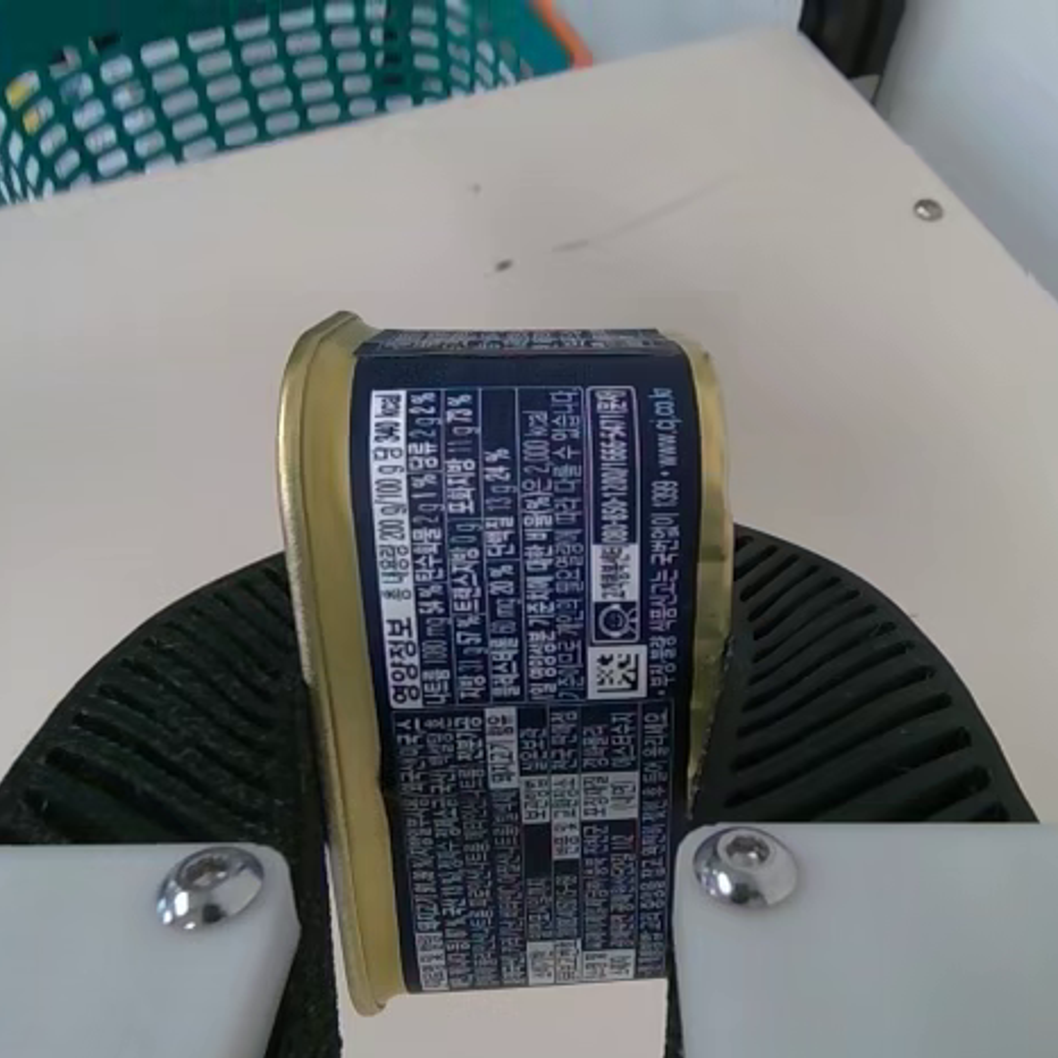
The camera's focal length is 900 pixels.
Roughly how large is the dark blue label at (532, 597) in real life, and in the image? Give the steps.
True size ≈ 7.7 cm
Opposite edges: (517, 332), (554, 981)
Apparent size = √((554 - 517)² + (981 - 332)²) = 650 px
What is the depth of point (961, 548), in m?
0.343
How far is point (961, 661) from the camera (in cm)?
32.0
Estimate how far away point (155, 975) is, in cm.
5.5
